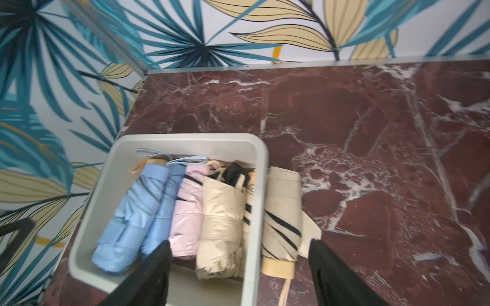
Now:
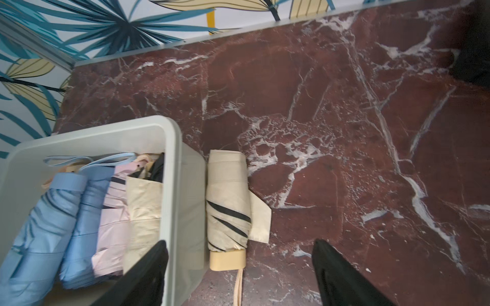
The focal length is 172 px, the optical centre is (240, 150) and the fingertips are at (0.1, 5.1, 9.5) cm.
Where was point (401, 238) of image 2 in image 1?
[456, 285]
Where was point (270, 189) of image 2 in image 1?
[321, 211]
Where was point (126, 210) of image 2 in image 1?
[198, 205]
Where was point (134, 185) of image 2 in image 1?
[214, 186]
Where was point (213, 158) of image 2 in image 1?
[274, 174]
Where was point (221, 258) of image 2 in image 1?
[274, 265]
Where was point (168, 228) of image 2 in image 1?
[257, 227]
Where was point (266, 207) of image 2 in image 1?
[316, 227]
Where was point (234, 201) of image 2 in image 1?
[291, 216]
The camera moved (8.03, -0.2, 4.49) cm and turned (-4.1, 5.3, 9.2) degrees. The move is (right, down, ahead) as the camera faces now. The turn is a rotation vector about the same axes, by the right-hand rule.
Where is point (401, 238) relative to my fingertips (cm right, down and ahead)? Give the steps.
Match in image 1: (456, 285)
Lens distortion: small
Without the rotation = (456, 285) rotated by (4.1, -5.3, -9.2) degrees = (426, 225)
Parallax in x = 426 - 401 = 25 px
Pixels from centre = 426 - 240 = 186 px
Depth = (focal length * move right - pixels from centre * move ahead) / parallax = (172 * 8.03 - 186 * 4.49) / 25 = (1381.16 - 835.14) / 25 = 546.02 / 25 = 21.8 cm
Right of the camera ≈ 20.5 cm
Down from the camera ≈ 10.4 cm
From the fingertips = (right, down, depth) - fingertips = (20.5, 10.4, 21.8) - (0.1, 5.1, 9.5) = (20.4, 5.3, 12.3) cm
If I closed now, would that point be between the fingertips? no
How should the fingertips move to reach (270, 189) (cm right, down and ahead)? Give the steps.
Match in image 1: (321, 211)
Lens distortion: small
Without the rotation = (321, 211) rotated by (4.1, -5.3, -9.2) degrees = (308, 184)
Parallax in x = 308 - 270 = 38 px
Pixels from centre = 308 - 240 = 68 px
Depth = (focal length * move right - pixels from centre * move ahead) / parallax = (172 * 8.03 - 68 * 4.49) / 38 = (1381.16 - 305.32) / 38 = 1075.84 / 38 = 28.3 cm
Right of the camera ≈ 5.0 cm
Down from the camera ≈ 5.9 cm
From the fingertips = (right, down, depth) - fingertips = (5.0, 5.9, 28.3) - (0.1, 5.1, 9.5) = (4.9, 0.8, 18.8) cm
If I closed now, would that point be between the fingertips? no
